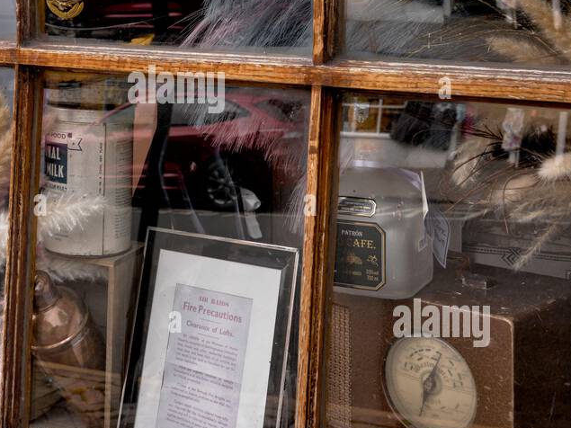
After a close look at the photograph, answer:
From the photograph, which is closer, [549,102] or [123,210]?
[549,102]

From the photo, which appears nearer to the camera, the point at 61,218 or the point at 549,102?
the point at 549,102

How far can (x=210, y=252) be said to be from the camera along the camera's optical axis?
3.65ft

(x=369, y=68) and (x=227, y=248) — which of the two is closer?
(x=369, y=68)

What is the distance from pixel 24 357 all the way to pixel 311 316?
0.42m

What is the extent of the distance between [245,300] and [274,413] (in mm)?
132

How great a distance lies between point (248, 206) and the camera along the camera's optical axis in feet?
3.54

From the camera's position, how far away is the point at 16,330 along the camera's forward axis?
3.75ft

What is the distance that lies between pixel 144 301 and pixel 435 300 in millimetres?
381

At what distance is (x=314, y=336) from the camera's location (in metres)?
0.99

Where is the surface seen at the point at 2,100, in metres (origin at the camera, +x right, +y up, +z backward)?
(-0.39, 0.16, -1.17)

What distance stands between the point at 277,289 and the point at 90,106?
337mm

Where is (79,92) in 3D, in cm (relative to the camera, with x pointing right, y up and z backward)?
(-27, 16, -111)

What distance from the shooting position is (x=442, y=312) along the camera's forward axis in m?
0.99

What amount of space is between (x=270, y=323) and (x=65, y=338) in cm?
30

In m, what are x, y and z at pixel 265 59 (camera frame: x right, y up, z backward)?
(-0.02, 0.17, -0.98)

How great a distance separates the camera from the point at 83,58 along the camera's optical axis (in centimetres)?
107

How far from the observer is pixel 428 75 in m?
0.90

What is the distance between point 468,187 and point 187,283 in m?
0.38

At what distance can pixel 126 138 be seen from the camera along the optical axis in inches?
44.5

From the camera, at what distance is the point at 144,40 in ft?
3.55
